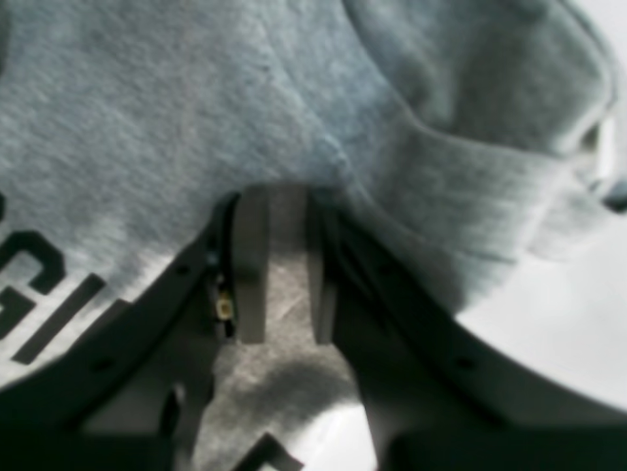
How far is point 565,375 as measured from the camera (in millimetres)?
120

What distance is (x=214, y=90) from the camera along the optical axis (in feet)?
0.376

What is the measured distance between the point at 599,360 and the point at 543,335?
0.058 feet

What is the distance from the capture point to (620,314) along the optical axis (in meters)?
0.121

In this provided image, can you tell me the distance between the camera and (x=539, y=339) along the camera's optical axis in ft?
0.401

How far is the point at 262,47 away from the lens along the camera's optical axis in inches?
4.56

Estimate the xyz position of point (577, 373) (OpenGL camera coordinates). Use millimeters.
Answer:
(84, -44, -120)

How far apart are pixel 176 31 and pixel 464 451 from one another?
0.443 ft

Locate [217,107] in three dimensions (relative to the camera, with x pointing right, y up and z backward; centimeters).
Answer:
(-3.1, 4.1, -11.4)

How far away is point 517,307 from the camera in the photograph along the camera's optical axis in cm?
12.4

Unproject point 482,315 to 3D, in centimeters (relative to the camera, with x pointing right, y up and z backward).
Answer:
(5.6, -2.7, -12.4)

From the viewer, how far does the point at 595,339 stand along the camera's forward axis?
4.75 inches

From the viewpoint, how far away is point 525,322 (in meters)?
0.123

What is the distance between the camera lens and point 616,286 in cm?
12.2
